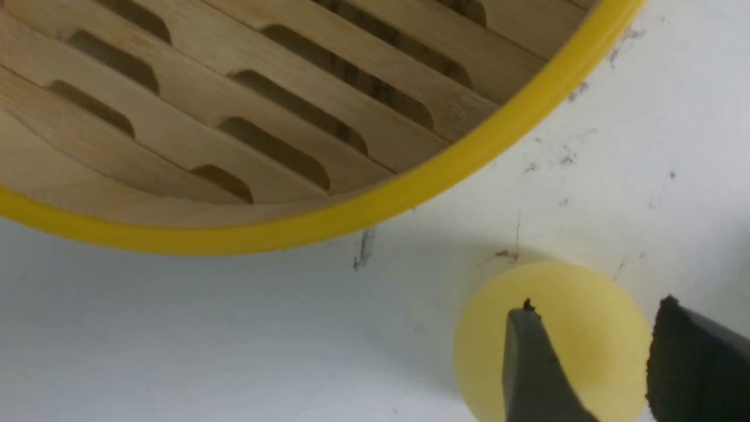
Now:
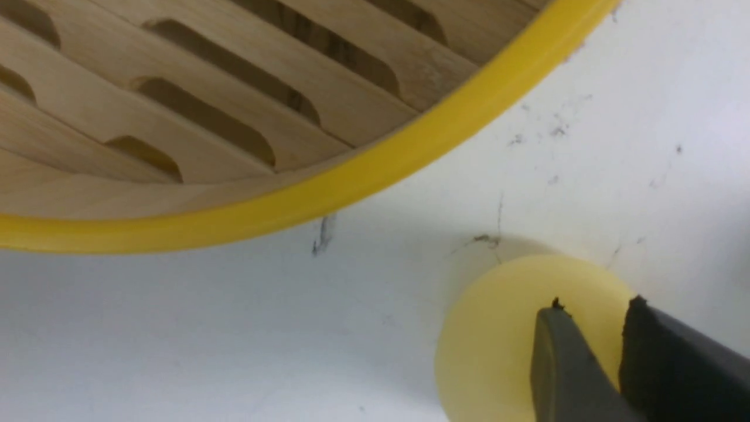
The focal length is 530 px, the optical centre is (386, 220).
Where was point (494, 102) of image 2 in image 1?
[510, 131]
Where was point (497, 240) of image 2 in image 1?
[515, 256]
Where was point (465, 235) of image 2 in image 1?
[487, 251]
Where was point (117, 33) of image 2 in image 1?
[205, 81]
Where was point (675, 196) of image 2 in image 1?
[672, 216]
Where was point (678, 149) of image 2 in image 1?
[672, 174]
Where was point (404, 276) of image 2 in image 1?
[433, 287]
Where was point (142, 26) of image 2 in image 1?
[226, 75]
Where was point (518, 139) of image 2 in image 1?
[532, 167]
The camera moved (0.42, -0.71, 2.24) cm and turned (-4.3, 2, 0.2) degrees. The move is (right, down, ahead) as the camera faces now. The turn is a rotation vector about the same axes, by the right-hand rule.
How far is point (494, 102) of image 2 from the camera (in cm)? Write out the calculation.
In image 1: (510, 131)
Lens distortion: small
With the camera's turn undone = (510, 131) rotated by (4.3, -2, -0.2) degrees = (492, 90)
Shift in y = 90 - 102 = -12 px
Pixels from centre = 90 - 220 = -130 px
Depth = (focal length * move down - pixels from centre * move ahead) / shift = (530 * (-0.71) - (-130) * 2.24) / (-12) = (-376.3 - (-291.2)) / (-12) = -85.1 / (-12) = 7.1 cm
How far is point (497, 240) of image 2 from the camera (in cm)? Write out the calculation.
In image 1: (515, 256)
Lens distortion: small
With the camera's turn undone = (515, 256) rotated by (4.3, -2, -0.2) degrees = (495, 216)
Shift in y = 216 - 240 = -24 px
Pixels from centre = 216 - 220 = -4 px
Depth = (focal length * move down - pixels from centre * move ahead) / shift = (530 * (-0.71) - (-4) * 2.24) / (-24) = (-376.3 - (-8.96)) / (-24) = -367.34 / (-24) = 15.3 cm
